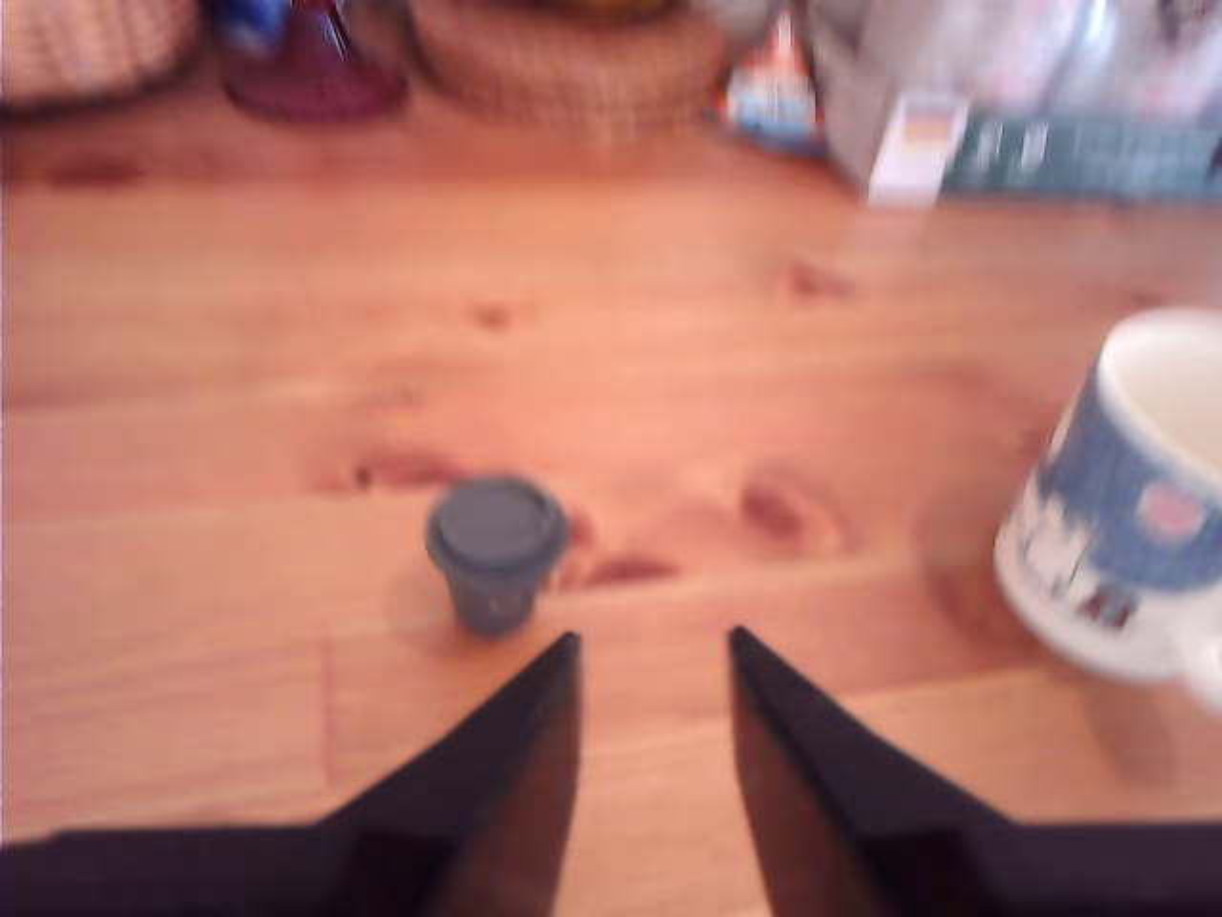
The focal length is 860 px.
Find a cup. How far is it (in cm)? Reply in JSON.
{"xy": [1127, 501], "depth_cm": 22.7}
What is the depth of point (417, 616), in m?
0.25
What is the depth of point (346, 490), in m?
0.28
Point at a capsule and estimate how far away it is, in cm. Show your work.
Pixel: (497, 551)
Opposite edges: (443, 575), (567, 524)
Size in pixels = sqrt((567 - 443)^2 + (575 - 524)^2) = 134 px
Actual size: about 3.3 cm
Depth = focal length * actual size / size in pixels = 860 * 3.3 / 134 = 21.2 cm
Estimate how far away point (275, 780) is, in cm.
21.4
